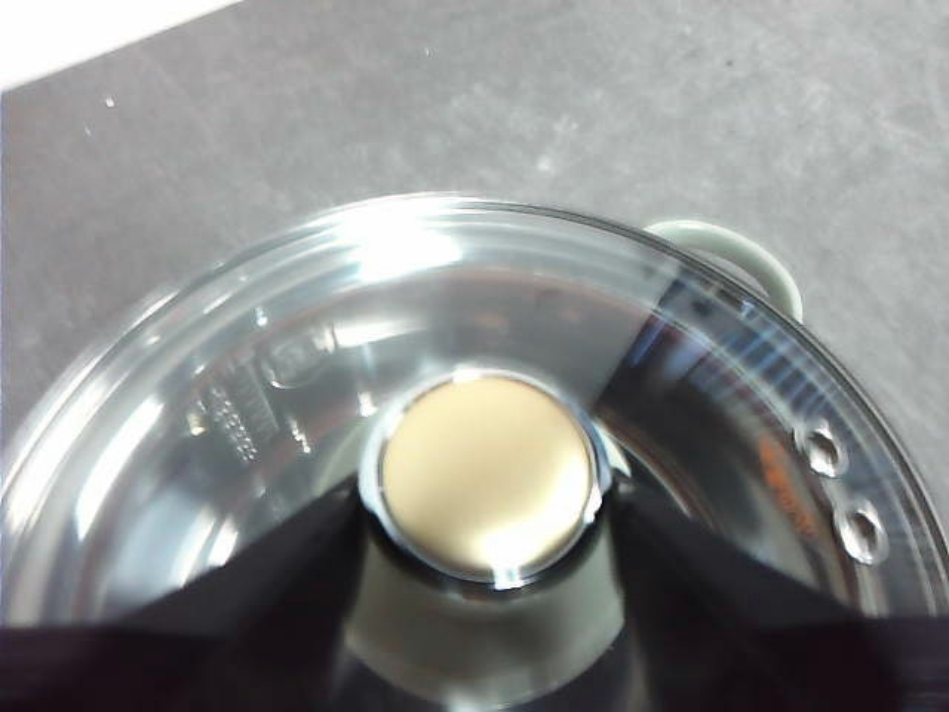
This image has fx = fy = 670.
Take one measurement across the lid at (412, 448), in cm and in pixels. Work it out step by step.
Physical span ≈ 23.6 cm
Edges: (18, 439), (904, 461)
Apparent span = √((904 − 18)² + (461 − 439)²) = 886 px
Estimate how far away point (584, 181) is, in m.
0.429
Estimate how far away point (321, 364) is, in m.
0.223
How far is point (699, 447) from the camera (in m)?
0.231
